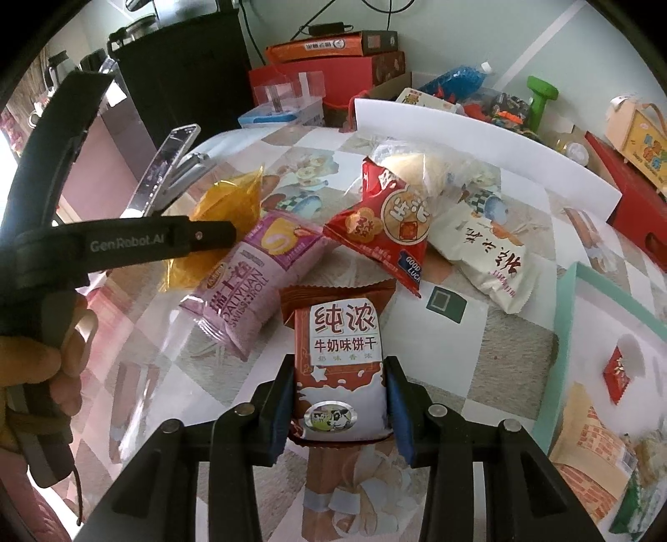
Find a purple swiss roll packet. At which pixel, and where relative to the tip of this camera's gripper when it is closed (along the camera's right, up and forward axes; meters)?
(250, 279), offset (-0.051, 0.045, 0.011)

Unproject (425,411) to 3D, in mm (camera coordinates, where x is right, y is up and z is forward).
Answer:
(29, -39, 75)

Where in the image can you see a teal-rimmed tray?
(566, 334)

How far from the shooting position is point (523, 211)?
0.192m

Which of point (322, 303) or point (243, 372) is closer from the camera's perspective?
point (322, 303)

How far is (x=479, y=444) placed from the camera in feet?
0.205

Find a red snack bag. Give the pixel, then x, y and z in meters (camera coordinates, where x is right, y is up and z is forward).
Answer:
(388, 225), at (0.028, 0.039, 0.140)

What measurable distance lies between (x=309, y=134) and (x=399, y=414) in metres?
0.339

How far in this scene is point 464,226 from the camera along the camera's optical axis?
6.71 inches

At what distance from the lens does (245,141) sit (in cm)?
32.6

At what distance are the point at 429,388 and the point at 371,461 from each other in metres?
0.052

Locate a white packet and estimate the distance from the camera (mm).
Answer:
(488, 250), 153 mm

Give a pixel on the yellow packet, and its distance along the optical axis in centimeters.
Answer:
(225,217), 15.9 centimeters

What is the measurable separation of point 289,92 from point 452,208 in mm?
371

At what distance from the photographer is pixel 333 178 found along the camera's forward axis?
0.236 meters

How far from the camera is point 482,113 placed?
1.043ft

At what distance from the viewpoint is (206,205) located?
0.499 feet

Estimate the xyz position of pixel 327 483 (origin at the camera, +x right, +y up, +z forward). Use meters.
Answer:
(-0.006, -0.102, 0.110)

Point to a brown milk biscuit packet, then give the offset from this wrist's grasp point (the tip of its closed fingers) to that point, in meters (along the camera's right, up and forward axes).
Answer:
[340, 363], offset (0.000, 0.007, -0.023)

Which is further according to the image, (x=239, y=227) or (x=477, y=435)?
(x=239, y=227)

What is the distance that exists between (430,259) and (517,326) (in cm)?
8.0

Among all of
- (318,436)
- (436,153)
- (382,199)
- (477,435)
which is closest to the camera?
(477,435)

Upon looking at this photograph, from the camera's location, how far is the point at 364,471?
112 mm
